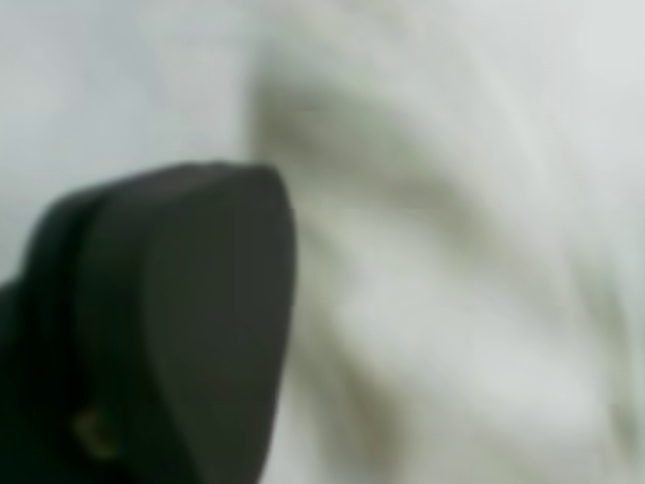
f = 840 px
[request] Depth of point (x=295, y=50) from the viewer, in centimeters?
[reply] 19.8 centimeters.
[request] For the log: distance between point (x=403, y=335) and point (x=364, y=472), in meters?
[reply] 0.030 meters.
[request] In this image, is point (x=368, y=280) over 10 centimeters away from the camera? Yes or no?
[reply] Yes.
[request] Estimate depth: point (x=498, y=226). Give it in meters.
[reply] 0.176 meters.
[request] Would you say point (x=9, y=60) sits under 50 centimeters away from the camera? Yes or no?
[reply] Yes.
